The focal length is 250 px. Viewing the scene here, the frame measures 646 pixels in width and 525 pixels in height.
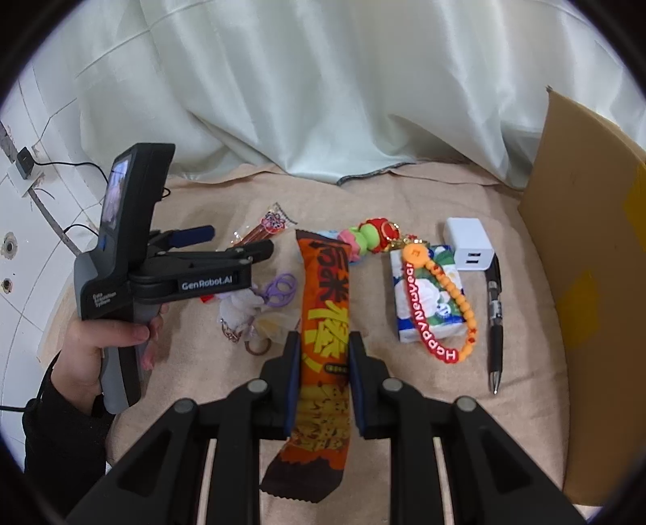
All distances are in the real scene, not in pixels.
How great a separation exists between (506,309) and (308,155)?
319 mm

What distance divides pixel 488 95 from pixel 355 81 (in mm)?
168

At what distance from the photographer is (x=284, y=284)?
0.758 feet

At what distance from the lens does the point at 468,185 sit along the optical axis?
26.8cm

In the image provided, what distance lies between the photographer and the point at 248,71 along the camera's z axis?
225 mm

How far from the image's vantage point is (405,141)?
0.980 feet

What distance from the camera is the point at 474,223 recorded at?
20.1cm

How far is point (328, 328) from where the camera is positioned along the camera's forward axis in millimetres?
113

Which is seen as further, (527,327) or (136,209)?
(527,327)

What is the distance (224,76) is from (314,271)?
294 millimetres

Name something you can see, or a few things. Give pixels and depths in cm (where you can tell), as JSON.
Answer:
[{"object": "cardboard box", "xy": [585, 282]}, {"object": "orange snack bag", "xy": [323, 323], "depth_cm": 11.4}]

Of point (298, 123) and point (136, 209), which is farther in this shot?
point (298, 123)

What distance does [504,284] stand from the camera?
0.604 feet

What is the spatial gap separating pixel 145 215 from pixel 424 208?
0.267 meters

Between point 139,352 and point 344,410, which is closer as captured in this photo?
point 344,410

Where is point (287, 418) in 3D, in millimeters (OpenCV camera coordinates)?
(-12, 47, 70)

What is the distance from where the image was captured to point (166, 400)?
0.572 ft

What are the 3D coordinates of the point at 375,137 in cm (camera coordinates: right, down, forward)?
(7.6, -20.2, 31.8)
